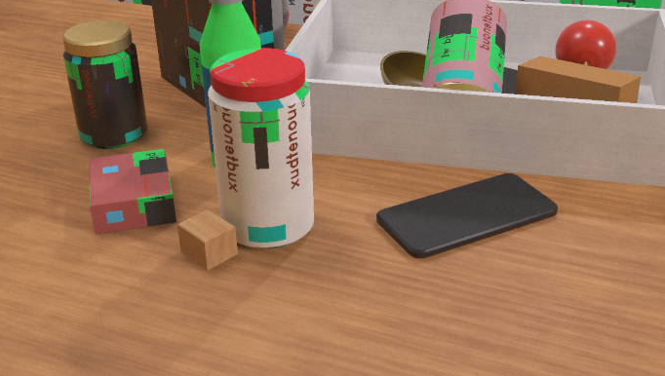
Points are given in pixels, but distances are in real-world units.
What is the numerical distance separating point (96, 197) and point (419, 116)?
11.57 inches

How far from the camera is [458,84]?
2.427 ft

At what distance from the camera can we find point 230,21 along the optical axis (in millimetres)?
705

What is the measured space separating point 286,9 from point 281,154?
1.432 ft

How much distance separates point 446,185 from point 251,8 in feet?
0.86

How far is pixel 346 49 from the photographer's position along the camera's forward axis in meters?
1.01

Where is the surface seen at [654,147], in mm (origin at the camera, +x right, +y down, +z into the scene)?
(279, -35, 722)

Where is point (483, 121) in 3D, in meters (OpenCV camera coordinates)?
(0.135, -0.060, 0.745)

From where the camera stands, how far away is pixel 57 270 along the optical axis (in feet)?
2.12

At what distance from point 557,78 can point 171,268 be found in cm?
39.4

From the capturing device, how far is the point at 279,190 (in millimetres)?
634

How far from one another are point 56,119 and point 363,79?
0.34 meters

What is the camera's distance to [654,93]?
2.899 feet

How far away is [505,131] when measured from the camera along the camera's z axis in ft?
2.44

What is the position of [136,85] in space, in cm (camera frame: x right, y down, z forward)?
(-19.0, -10.0, 79.9)

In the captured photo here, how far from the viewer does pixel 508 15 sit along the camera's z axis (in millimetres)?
947

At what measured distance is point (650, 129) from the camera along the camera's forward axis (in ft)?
2.34
